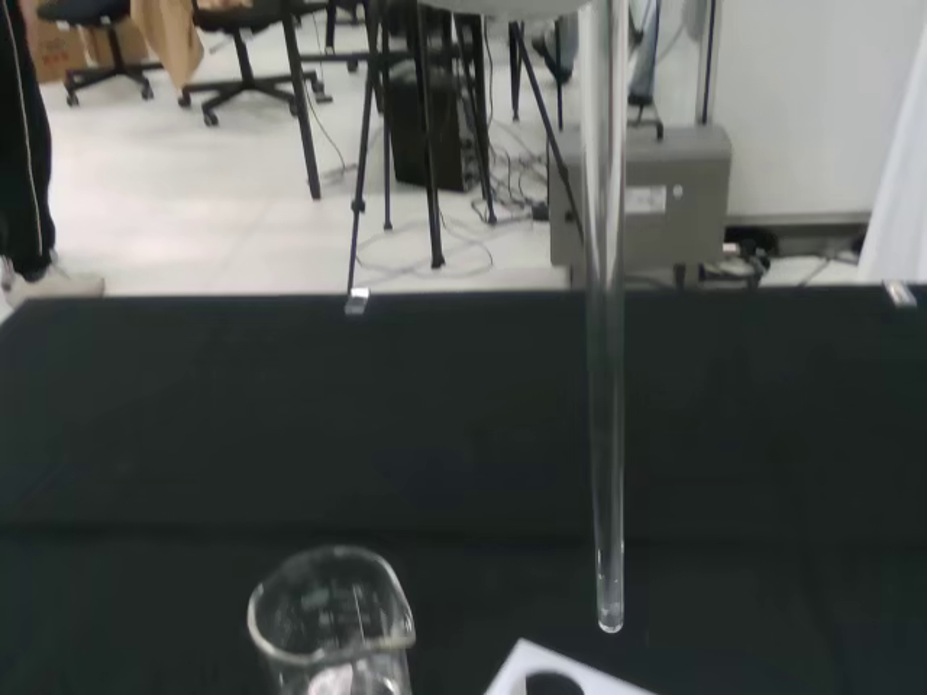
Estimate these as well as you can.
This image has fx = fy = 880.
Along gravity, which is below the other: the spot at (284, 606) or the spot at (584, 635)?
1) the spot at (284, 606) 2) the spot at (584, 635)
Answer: 2) the spot at (584, 635)
